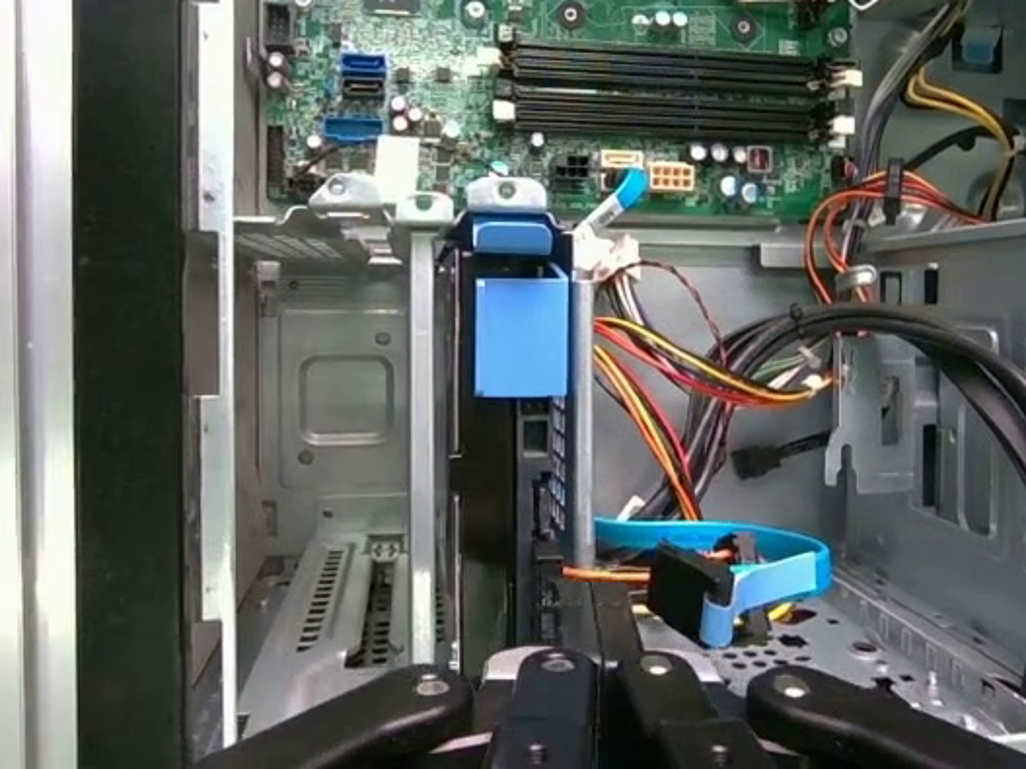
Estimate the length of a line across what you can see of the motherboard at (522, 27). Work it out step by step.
True size ≈ 24.7 cm
Opposite edges: (263, 27), (849, 27)
Size in pixels = 849 - 263 = 586 px
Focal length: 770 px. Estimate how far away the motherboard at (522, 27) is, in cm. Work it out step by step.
Depth = focal length * true size / size in pixels = 770 * 24.7 / 586 = 32.5 cm
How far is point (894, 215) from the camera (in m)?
0.303
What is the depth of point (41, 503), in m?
0.302
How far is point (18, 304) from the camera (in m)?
0.301
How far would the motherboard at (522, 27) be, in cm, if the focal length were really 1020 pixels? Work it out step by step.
Depth = focal length * true size / size in pixels = 1020 * 24.7 / 586 = 43.0 cm
